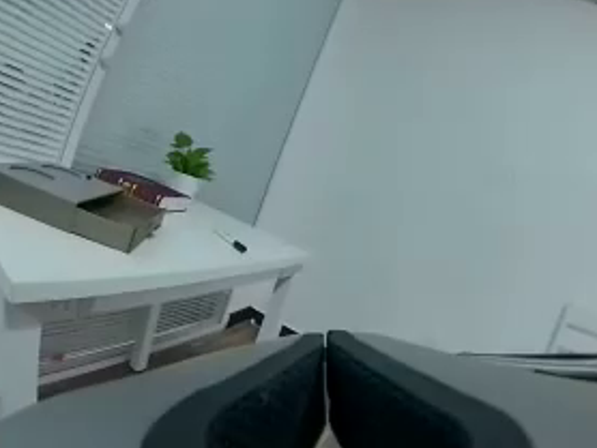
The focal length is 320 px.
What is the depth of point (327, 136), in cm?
184.3
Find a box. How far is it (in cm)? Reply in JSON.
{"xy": [67, 200], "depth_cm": 39.9}
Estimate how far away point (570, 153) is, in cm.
152.8
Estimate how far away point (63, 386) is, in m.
0.801
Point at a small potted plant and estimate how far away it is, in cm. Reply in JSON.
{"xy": [192, 170], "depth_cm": 100.5}
